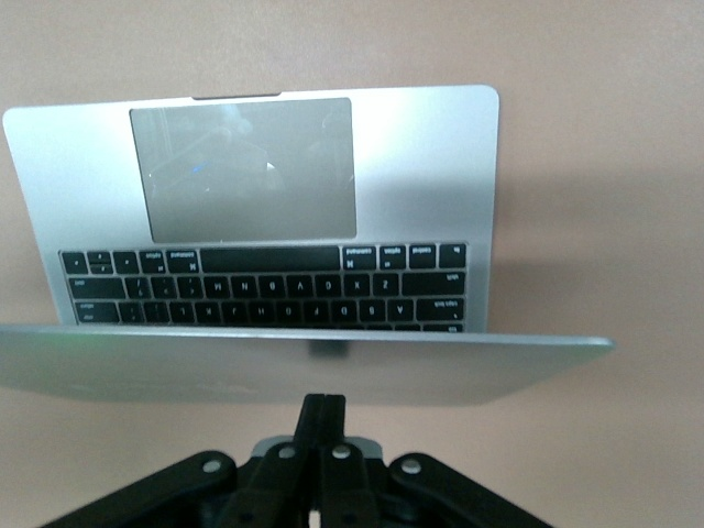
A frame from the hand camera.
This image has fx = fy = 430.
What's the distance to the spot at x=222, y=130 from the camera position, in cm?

around 25.8 cm

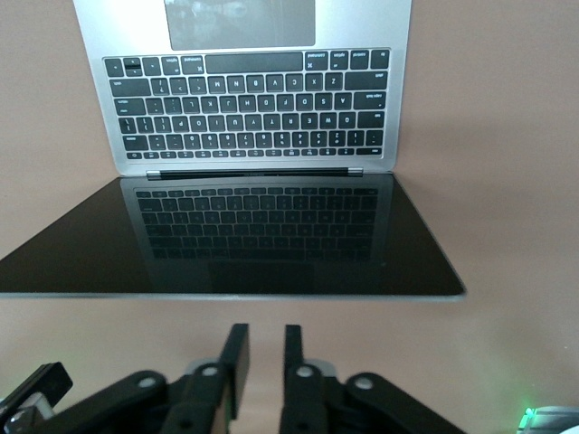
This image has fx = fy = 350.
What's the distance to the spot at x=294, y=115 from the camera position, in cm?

around 35.2 cm

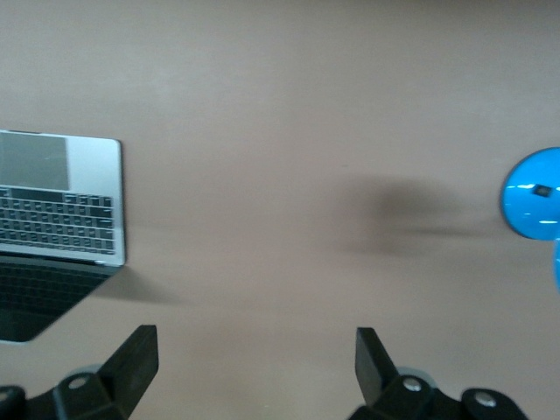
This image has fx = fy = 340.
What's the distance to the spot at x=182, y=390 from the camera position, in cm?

around 63.5 cm

